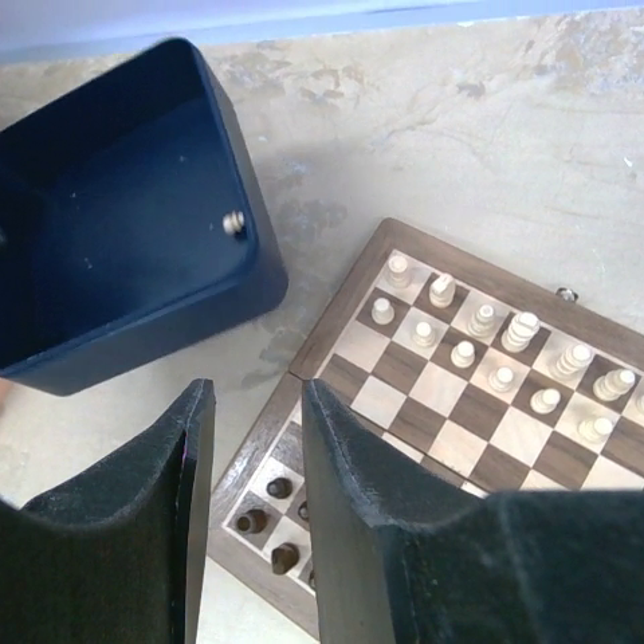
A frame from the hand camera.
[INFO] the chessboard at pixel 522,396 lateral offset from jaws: 17.8 cm to the right
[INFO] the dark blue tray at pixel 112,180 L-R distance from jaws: 10.9 cm to the left
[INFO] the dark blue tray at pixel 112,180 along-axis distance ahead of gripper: 27.3 cm
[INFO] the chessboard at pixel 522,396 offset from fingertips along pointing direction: 13.0 cm
